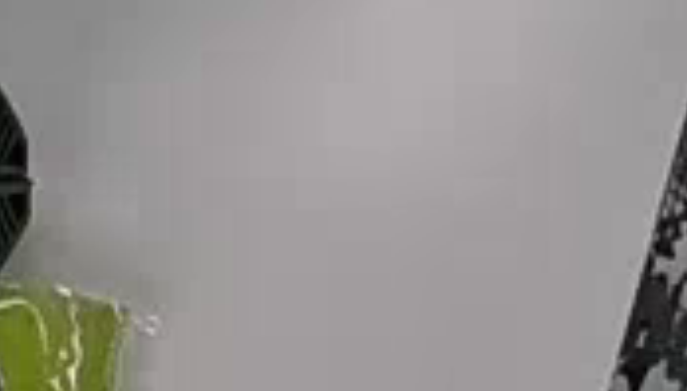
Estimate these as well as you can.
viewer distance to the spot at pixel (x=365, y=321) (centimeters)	28
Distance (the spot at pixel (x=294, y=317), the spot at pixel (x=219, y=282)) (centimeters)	3
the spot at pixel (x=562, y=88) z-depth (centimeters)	33
